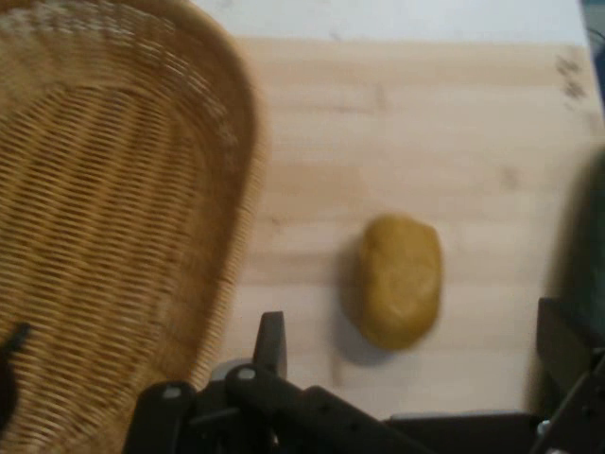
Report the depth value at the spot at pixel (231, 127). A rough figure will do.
399 millimetres
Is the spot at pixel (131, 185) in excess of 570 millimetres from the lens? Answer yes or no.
no
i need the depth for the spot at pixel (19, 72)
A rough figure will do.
418 millimetres
